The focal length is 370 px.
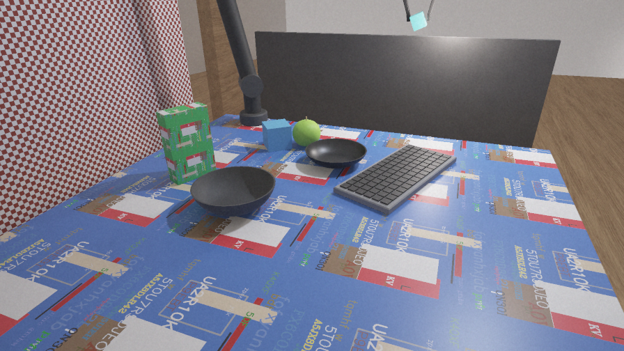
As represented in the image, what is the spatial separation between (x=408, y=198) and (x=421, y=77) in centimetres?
62.9

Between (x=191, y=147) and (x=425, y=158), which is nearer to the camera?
(x=191, y=147)

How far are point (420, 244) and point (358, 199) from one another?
0.157 m

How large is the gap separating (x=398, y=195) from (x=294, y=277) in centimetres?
28.0

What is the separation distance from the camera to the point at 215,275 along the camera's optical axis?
1.812 feet

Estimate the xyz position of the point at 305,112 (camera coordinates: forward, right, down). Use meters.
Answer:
(1.423, -0.025, -0.240)

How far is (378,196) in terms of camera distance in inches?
28.13

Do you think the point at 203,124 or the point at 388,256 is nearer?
the point at 388,256

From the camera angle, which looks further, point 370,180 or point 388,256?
point 370,180

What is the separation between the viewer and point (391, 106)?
1.294 metres

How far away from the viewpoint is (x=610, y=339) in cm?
44.4

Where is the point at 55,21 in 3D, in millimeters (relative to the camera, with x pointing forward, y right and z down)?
(811, -557, -333)

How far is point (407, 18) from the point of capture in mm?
1172

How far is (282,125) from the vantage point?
0.951m

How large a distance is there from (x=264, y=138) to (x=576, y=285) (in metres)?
0.720

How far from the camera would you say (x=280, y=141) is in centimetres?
95.1

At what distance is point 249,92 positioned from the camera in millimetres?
1085
